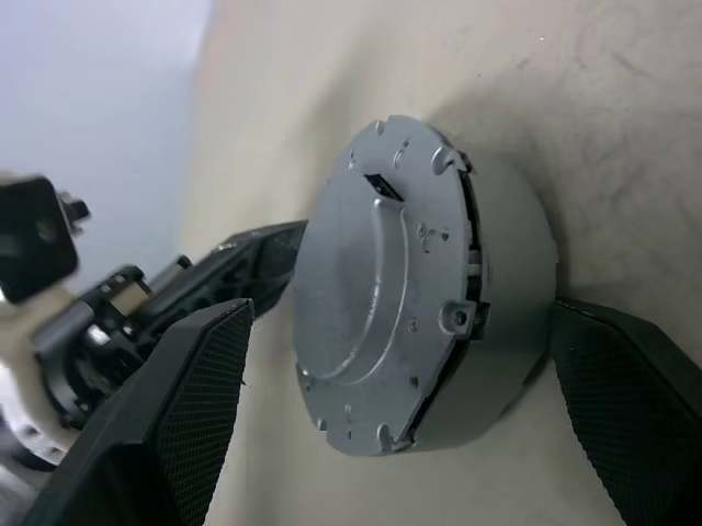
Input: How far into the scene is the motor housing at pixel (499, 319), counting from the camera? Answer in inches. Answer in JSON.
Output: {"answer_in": 3.3}
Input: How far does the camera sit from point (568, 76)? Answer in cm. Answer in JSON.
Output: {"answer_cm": 10.6}
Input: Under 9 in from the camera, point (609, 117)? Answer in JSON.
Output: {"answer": true}
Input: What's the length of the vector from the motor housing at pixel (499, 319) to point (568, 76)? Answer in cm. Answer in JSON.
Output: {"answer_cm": 6.7}
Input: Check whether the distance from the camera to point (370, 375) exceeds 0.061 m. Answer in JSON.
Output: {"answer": true}
